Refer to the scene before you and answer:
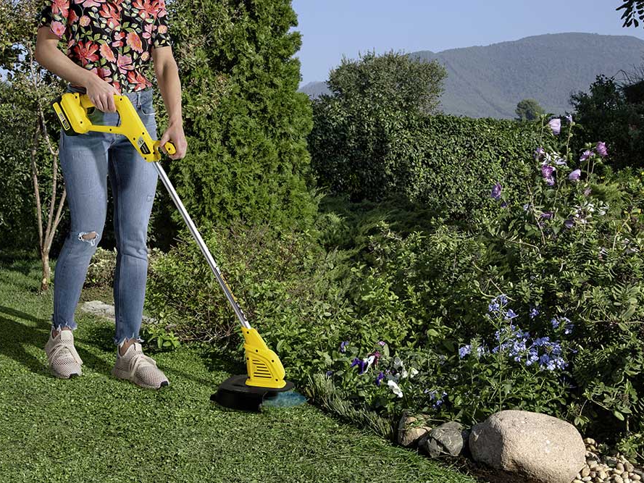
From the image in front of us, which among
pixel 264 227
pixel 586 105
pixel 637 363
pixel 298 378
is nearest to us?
pixel 637 363

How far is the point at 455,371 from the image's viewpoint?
350cm

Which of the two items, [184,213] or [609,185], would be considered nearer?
[184,213]

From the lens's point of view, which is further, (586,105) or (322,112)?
(586,105)

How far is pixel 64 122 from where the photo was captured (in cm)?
333

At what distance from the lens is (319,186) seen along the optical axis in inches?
383

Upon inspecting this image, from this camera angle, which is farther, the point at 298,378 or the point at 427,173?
the point at 427,173

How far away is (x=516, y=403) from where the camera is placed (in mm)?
3395

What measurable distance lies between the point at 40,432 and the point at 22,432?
0.23 ft

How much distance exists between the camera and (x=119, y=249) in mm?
3669

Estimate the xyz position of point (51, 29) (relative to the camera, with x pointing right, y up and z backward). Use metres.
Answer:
(-1.18, 0.93, -3.29)

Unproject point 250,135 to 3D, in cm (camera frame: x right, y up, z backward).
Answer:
(-63, 94, -667)

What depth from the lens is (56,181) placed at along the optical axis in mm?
7260

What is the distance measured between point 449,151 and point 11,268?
4.82m

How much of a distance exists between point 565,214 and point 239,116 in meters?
3.39

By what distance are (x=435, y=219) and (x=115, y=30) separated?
2.45 m

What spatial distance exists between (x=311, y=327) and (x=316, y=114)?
6035 millimetres

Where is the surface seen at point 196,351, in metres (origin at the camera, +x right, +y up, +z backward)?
(-0.74, -0.65, -4.43)

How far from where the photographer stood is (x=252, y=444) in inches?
121

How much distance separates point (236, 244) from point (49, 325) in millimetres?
1325

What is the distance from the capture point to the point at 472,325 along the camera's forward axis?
3848 millimetres

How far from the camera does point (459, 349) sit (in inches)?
133

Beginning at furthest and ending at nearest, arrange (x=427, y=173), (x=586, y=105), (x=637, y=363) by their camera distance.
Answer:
(x=586, y=105), (x=427, y=173), (x=637, y=363)
